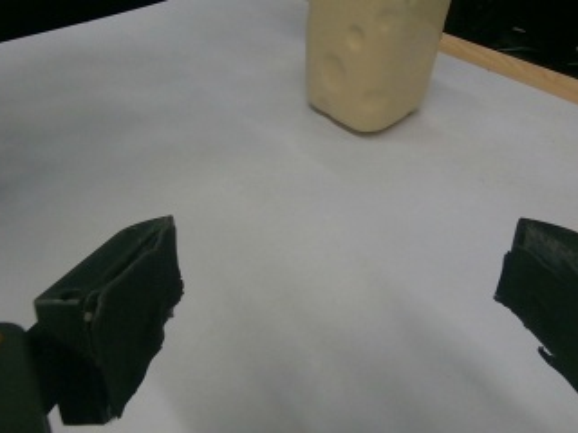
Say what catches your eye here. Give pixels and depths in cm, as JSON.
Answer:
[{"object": "cup", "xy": [374, 58], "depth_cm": 26.4}]

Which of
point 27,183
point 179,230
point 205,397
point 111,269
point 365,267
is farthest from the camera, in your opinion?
point 27,183

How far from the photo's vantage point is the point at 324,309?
210 millimetres

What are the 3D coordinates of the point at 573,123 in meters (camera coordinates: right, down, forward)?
(0.244, -0.080, 0.326)

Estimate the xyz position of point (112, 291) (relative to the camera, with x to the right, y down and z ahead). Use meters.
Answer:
(-0.030, 0.013, 0.067)

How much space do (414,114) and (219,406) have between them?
0.276 meters

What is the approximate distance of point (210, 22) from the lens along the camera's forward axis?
47.7 cm

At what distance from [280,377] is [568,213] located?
0.711 feet

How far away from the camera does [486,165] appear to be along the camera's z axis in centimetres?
29.1

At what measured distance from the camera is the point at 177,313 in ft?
0.691

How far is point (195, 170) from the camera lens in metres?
0.290

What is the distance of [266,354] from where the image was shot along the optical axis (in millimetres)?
193

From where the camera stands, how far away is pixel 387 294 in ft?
0.706

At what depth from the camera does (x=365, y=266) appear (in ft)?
0.751

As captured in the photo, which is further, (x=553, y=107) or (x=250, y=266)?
(x=553, y=107)

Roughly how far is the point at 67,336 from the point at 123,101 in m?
0.337

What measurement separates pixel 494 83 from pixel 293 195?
0.249 m

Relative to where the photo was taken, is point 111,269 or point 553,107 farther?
point 553,107
